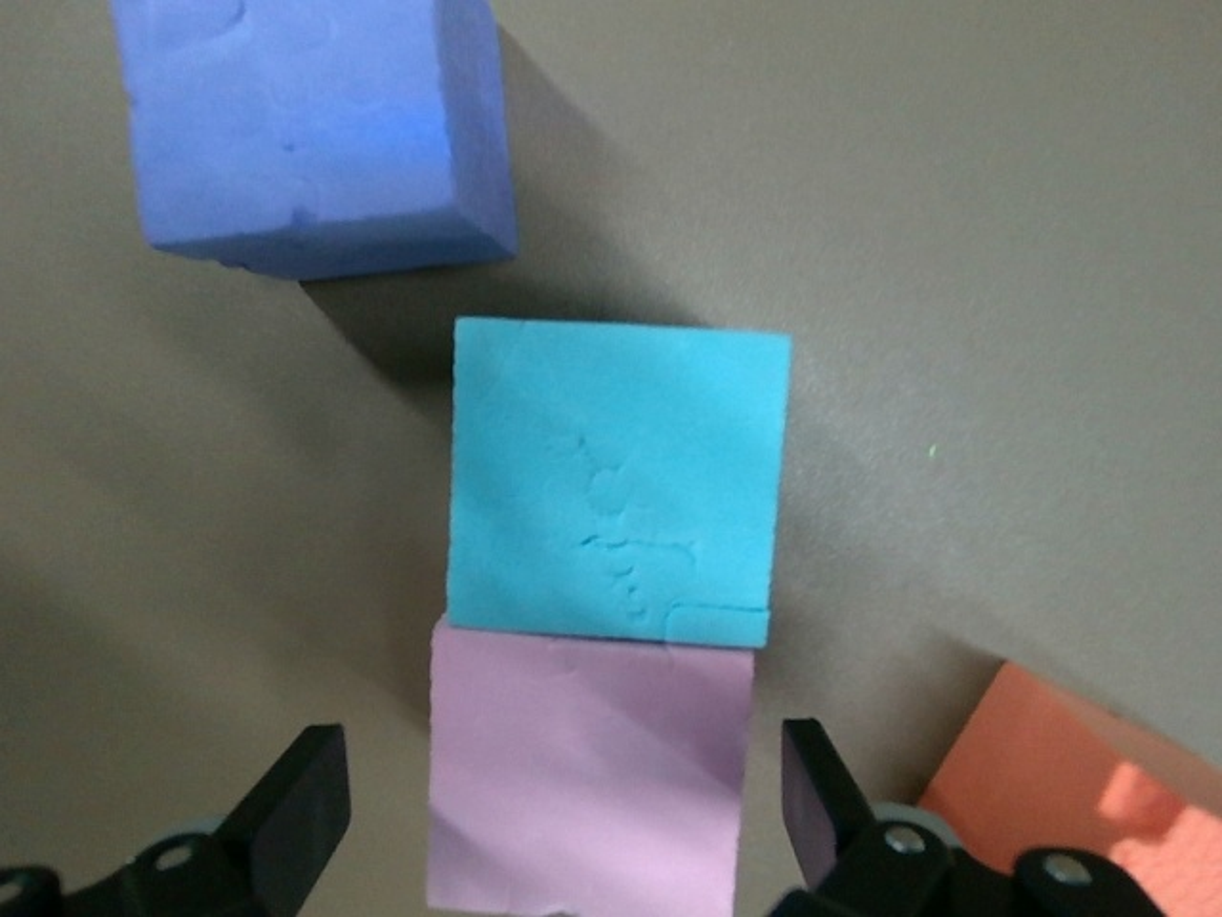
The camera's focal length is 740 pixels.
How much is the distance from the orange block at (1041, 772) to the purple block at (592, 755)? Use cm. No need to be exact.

around 10 cm

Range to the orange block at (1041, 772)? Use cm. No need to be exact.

around 16 cm

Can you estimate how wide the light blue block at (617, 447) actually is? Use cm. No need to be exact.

around 6 cm

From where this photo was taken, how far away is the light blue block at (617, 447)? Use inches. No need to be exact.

around 5 in

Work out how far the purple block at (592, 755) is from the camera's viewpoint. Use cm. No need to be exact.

around 14 cm

